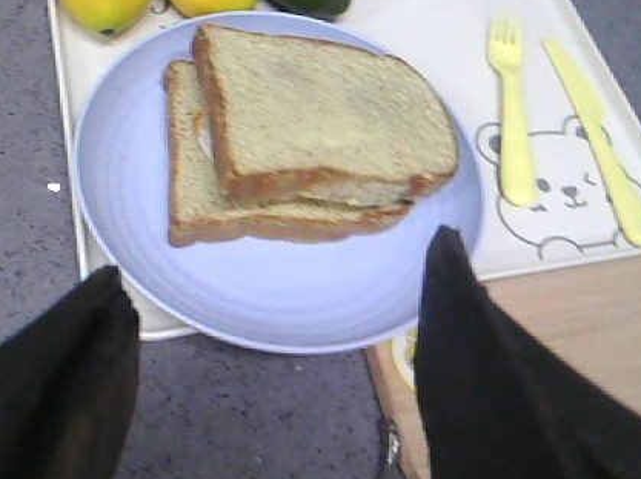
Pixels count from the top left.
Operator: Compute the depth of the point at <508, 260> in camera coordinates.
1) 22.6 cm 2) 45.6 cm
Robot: 2
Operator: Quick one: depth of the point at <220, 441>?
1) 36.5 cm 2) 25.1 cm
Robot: 1
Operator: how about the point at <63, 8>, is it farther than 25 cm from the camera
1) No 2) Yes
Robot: 2
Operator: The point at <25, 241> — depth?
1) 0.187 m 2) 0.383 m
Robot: 2
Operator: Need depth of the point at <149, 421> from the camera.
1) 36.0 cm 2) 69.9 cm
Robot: 1
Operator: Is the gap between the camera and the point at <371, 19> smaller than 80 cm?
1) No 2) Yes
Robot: 2
